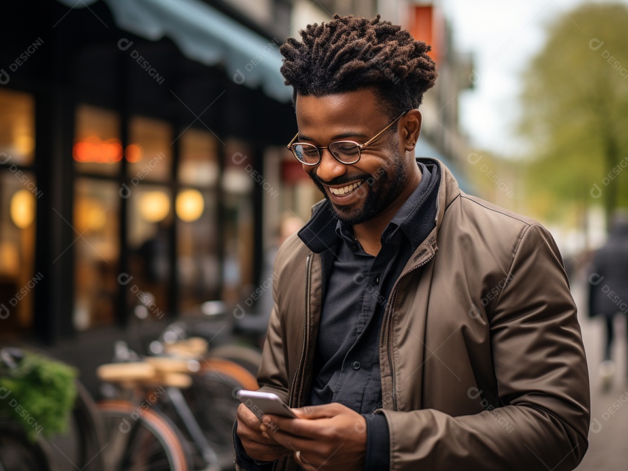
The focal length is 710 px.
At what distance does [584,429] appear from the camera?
1.58m

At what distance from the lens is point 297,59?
5.97 ft

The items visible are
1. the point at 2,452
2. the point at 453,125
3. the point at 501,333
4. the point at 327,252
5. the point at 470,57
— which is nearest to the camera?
the point at 501,333

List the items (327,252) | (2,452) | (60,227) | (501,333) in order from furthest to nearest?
(60,227), (2,452), (327,252), (501,333)

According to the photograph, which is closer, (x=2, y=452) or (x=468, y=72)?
(x=2, y=452)

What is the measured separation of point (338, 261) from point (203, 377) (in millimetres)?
3661

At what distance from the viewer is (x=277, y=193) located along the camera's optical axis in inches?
462

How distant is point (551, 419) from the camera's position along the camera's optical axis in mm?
1540

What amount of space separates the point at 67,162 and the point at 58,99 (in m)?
0.59

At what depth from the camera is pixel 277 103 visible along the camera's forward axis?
8837 mm

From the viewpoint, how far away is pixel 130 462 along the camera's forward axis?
4433mm

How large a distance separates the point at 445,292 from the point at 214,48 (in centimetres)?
467

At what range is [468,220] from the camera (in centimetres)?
175

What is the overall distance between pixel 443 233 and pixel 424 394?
1.29 ft

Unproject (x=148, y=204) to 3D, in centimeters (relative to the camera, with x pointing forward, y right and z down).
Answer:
(834, -195, -37)

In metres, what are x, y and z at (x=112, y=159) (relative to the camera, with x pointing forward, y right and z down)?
(7.64, -2.18, -0.82)

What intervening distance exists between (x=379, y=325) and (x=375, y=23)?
0.78 metres

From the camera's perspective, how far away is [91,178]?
23.5 ft

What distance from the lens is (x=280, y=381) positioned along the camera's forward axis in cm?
207

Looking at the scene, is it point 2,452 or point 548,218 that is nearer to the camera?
point 2,452

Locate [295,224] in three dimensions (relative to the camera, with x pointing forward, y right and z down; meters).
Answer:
(7.02, -0.18, -0.11)

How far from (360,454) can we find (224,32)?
545 centimetres

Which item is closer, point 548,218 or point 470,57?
point 470,57
